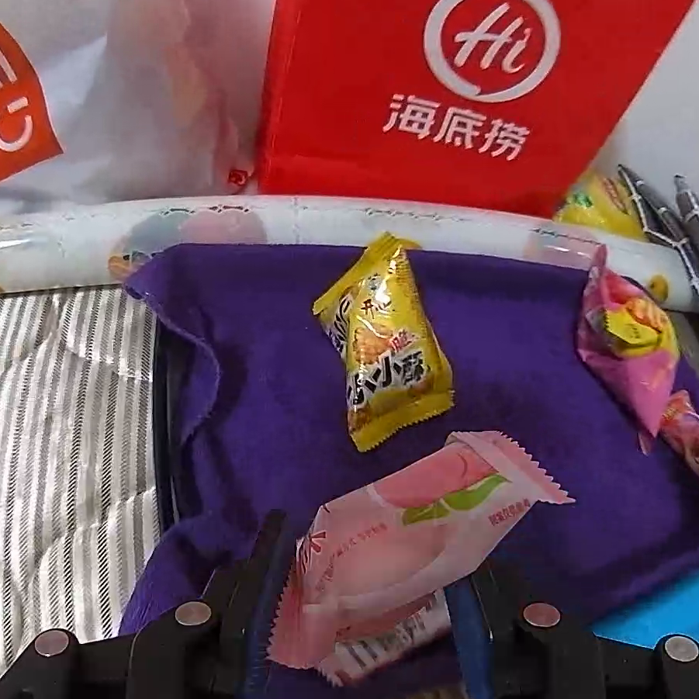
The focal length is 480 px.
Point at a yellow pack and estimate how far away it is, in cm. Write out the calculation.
Location: (398, 376)
Endpoints: (359, 258), (409, 424)
Size in pixels = sqrt((409 - 359)^2 + (424 - 258)^2) = 173 px
Actual size ≈ 8.1 cm
Distance = focal length * actual size / size in pixels = 480 * 8.1 / 173 = 22.5 cm
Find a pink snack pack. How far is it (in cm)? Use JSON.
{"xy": [627, 338], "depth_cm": 22.9}
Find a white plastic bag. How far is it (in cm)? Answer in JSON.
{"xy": [36, 86], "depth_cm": 14.1}
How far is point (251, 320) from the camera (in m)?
0.24
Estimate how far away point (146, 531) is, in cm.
17.7
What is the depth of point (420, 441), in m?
0.23
